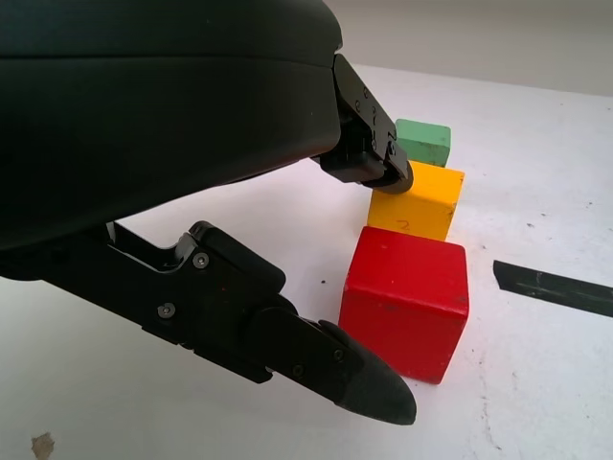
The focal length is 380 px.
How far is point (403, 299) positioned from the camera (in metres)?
0.146

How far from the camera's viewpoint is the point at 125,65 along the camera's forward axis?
1.97 inches

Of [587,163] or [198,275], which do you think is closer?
[198,275]

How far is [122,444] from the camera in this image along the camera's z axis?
146 mm

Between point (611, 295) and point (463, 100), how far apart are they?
1.131 feet

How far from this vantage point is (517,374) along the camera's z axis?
0.173 meters

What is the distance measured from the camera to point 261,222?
260mm

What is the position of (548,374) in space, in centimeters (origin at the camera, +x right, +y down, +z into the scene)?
(11.4, 6.9, 17.4)

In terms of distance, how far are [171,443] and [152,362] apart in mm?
39

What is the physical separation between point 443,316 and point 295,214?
146 mm

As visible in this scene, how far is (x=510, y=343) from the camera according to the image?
187 mm

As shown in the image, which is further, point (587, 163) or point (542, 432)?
point (587, 163)

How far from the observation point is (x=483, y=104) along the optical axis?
479 millimetres

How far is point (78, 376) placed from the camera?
167 mm

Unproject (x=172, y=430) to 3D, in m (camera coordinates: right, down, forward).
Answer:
(-0.053, 0.082, 0.150)

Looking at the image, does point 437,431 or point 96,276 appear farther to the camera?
point 437,431

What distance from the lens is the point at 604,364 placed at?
179mm

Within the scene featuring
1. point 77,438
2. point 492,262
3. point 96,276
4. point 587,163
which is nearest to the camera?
point 96,276

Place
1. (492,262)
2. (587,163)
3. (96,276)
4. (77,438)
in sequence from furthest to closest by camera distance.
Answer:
(587,163), (492,262), (77,438), (96,276)

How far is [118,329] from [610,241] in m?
0.316

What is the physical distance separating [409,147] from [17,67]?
25.6 centimetres

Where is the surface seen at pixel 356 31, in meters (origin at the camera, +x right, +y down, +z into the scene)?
(0.081, -0.308, 0.589)
